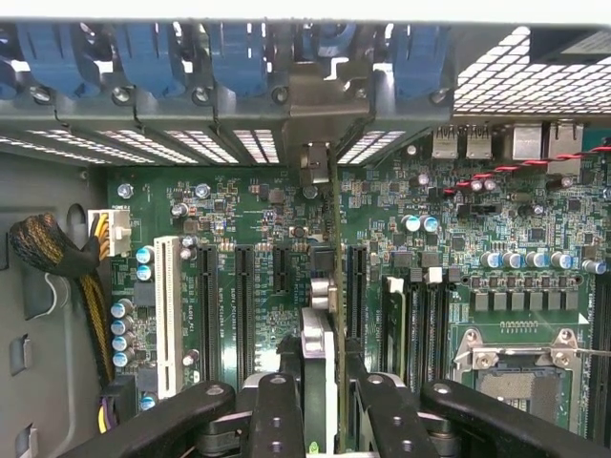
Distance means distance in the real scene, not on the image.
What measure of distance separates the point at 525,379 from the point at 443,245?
0.09 meters

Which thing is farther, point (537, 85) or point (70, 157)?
point (70, 157)

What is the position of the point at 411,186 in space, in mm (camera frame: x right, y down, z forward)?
(60, -26, 209)

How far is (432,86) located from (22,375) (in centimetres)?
18.3

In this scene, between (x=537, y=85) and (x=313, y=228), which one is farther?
(x=313, y=228)

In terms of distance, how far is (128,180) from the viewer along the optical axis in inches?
8.04

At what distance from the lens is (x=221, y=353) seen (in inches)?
8.31

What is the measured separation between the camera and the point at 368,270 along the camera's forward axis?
211mm

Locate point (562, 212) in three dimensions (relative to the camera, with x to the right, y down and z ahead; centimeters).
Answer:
(14.8, -1.2, 21.3)

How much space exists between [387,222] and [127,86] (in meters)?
0.15

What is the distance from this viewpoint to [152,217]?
8.10 inches

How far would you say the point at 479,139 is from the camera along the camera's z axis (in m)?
0.19

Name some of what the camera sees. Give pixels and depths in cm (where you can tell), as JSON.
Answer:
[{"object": "processor socket", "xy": [520, 366], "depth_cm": 21.5}, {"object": "gpu", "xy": [324, 316]}]

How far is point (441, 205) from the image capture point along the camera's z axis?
8.26 inches

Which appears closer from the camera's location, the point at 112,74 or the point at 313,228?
the point at 112,74

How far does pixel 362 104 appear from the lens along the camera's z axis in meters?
0.10

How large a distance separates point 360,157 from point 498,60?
0.240ft

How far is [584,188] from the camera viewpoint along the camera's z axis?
21.2 cm
